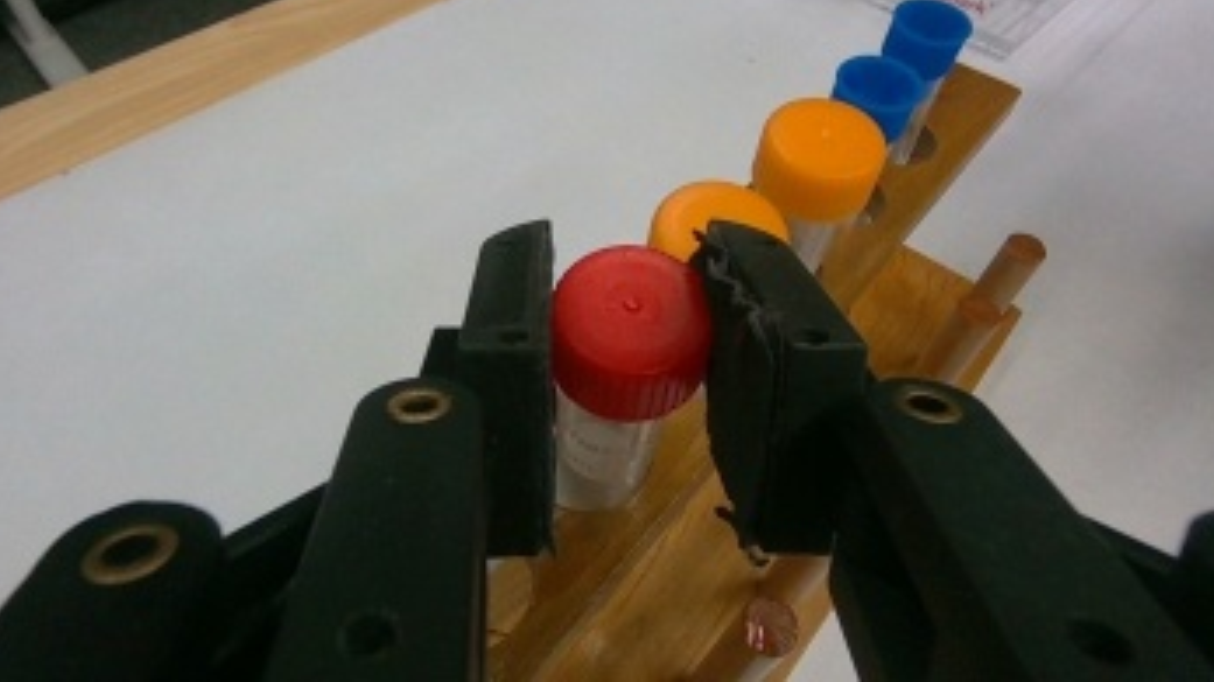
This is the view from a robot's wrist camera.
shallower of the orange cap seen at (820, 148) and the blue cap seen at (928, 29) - The orange cap
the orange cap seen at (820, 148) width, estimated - 20mm
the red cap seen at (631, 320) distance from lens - 86mm
